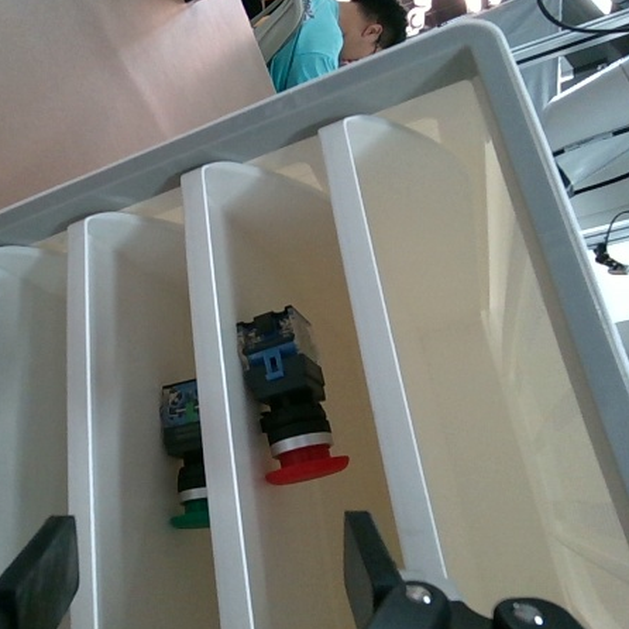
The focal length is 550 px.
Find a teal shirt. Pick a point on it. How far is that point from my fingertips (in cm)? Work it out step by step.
Where the fingertips would meet: pixel (212, 532), depth ≈ 16.4 cm
Teal shirt: pixel (309, 55), depth ≈ 163.4 cm
Forward = object depth - fingertip depth = 163.4 - 16.4 = 147.0 cm
Right of the fingertips ≈ 19.9 cm
Down from the fingertips ≈ -87.6 cm
Straight-line distance = √(forward² + right² + down²) = √(147.0² + 19.9² + (-87.6)²) = 172.3 cm
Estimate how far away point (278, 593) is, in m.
0.219
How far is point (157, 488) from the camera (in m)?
0.281
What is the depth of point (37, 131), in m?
0.401
